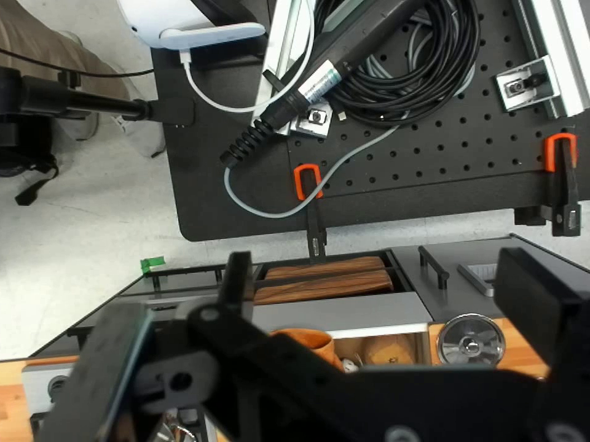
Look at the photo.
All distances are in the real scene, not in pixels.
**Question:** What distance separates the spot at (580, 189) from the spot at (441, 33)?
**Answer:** Around 8.9 inches.

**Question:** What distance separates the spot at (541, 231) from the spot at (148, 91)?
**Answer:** Around 44.2 inches.

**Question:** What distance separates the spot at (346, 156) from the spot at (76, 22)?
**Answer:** Around 43.8 inches.

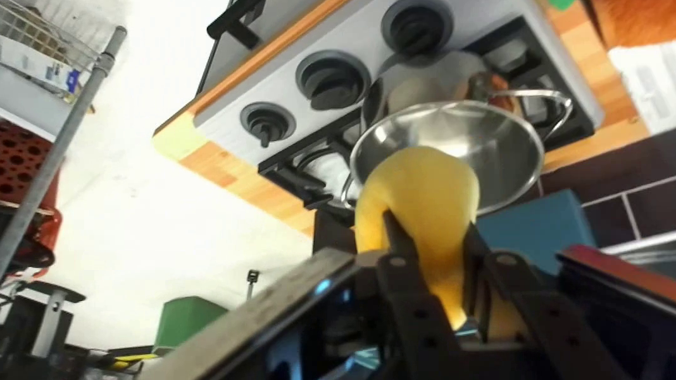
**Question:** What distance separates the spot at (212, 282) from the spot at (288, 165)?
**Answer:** Around 77.9 inches.

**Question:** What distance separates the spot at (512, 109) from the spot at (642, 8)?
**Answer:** Around 4.9 inches.

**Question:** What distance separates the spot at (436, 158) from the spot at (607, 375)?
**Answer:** Around 3.9 inches.

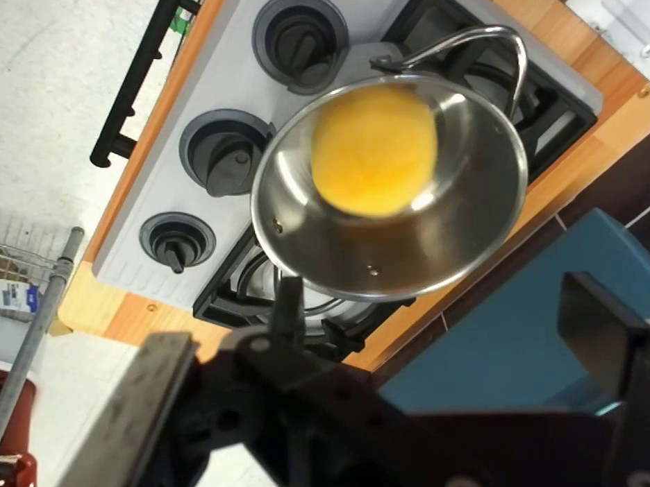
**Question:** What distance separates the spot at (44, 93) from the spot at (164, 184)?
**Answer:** Around 30.9 inches.

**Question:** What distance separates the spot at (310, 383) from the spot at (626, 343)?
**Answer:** Around 3.0 inches.

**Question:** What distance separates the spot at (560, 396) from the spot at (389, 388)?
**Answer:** Around 6.8 inches.

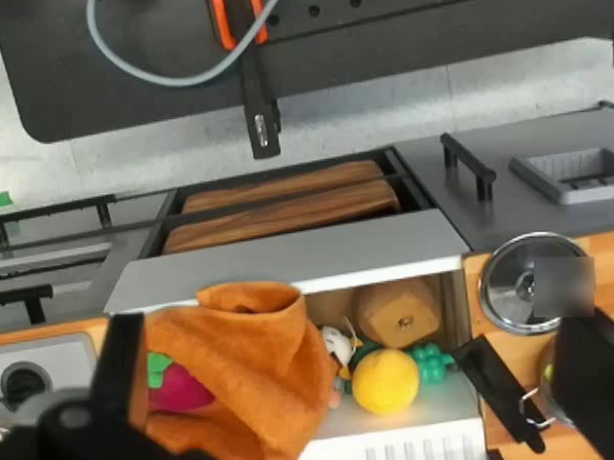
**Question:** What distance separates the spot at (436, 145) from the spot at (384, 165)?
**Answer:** Around 3.6 inches.

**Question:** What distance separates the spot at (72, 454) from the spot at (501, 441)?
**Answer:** Around 25.7 inches.

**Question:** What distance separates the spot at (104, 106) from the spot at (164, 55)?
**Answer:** Around 2.2 inches.

